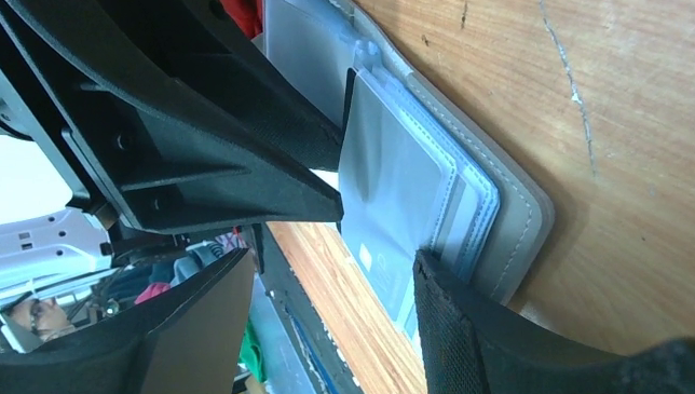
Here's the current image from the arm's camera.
The spot at pixel (91, 310) has a depth from the camera of 88.4 cm.
Of the spot at pixel (261, 155) and the spot at pixel (597, 256), the more remote from the camera is the spot at pixel (261, 155).
Comparing the spot at pixel (171, 195) and the spot at pixel (448, 313), the smaller distance from the camera belongs to the spot at pixel (448, 313).
The z-distance from the camera to the spot at pixel (427, 25) is 12.8 cm.
The straight-line distance between the spot at pixel (91, 310) and the spot at pixel (171, 195) is 84.5 cm.
